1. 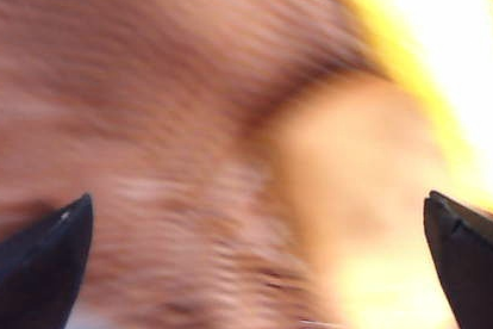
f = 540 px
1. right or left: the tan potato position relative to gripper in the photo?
right
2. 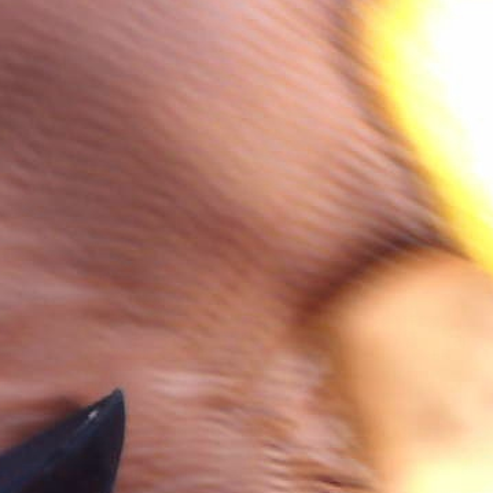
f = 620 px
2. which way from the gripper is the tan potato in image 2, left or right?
right
